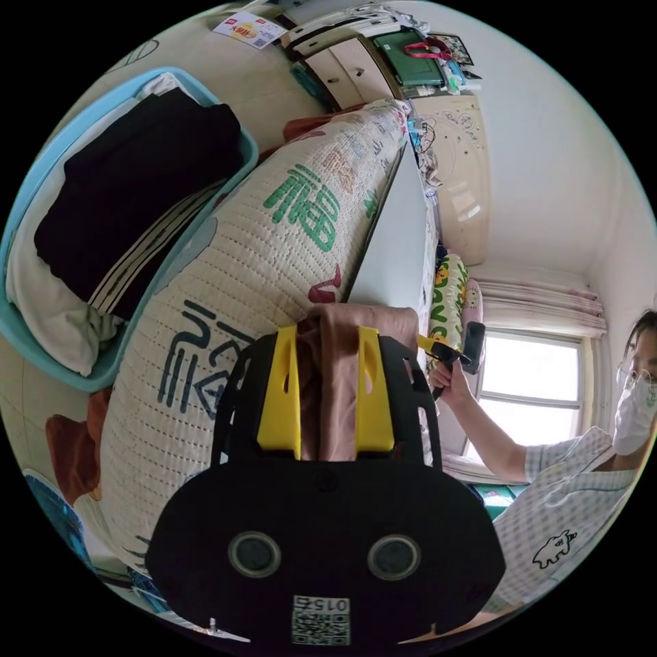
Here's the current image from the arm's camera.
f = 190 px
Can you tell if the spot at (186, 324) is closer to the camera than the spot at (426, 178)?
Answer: yep
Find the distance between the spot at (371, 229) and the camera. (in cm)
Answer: 29.8 cm
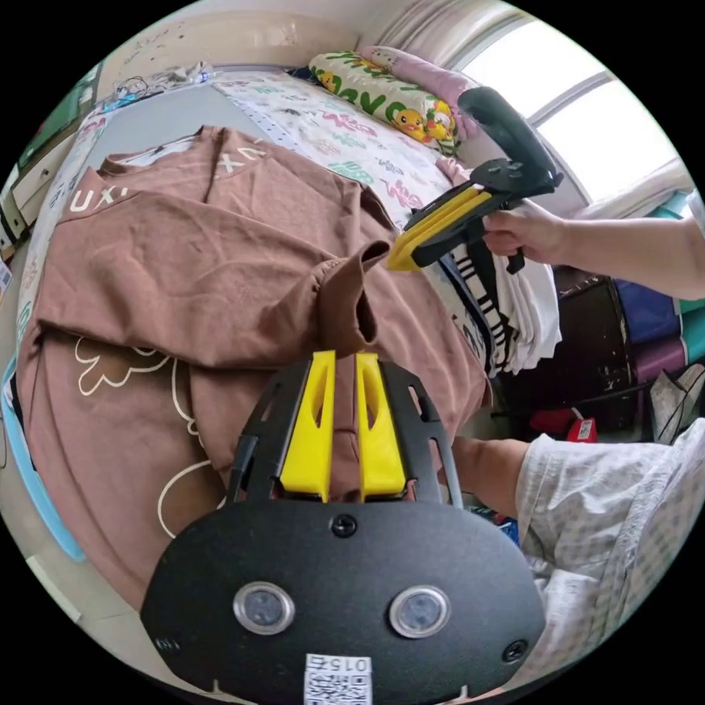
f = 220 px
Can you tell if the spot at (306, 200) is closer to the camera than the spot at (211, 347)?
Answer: nope
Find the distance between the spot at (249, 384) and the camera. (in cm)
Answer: 17.5 cm
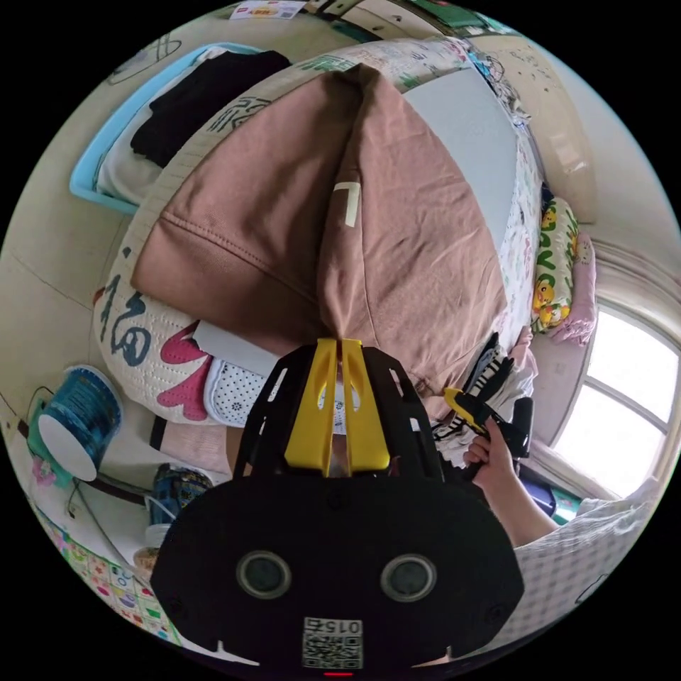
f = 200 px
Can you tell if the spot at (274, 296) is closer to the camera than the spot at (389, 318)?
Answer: yep
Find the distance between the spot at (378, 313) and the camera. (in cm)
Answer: 21.1 cm
